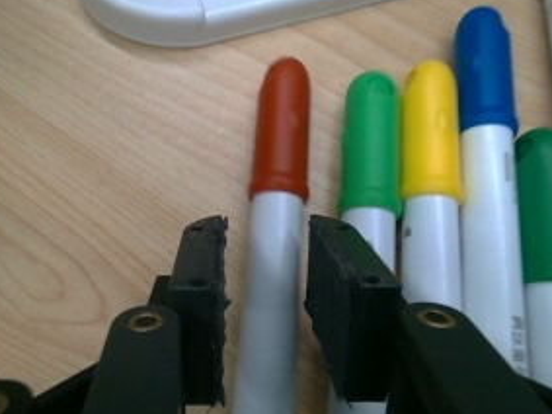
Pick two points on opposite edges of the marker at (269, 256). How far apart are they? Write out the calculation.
Physical size: about 1.1 cm
Opposite edges: (250, 256), (299, 258)
Apparent size = sqrt((299 - 250)^2 + (258 - 256)^2) = 49 px
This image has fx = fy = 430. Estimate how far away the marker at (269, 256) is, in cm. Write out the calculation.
Depth = focal length * physical size / apparent size = 430 * 1.1 / 49 = 9.7 cm
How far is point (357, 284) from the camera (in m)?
0.070
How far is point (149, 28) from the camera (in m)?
0.142
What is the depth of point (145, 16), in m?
0.139
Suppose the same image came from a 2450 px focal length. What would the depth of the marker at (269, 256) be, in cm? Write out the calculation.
Depth = focal length * physical size / apparent size = 2450 * 1.1 / 49 = 55.0 cm
